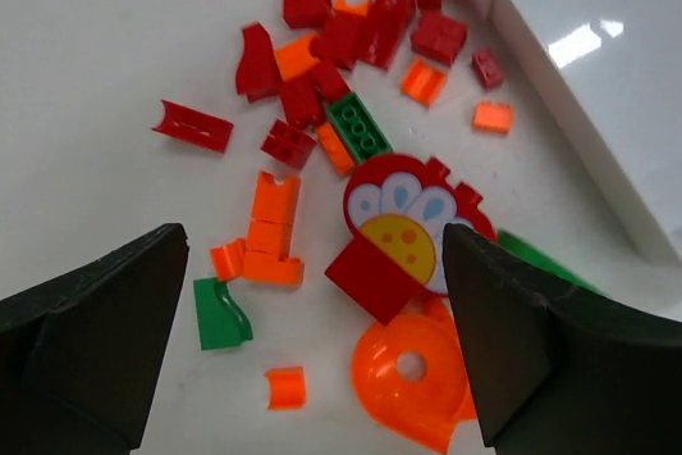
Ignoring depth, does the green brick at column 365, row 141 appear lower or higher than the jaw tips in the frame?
higher
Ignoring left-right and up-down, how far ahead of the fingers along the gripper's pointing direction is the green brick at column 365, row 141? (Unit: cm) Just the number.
7.3
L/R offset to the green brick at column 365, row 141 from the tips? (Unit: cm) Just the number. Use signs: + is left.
-2.2
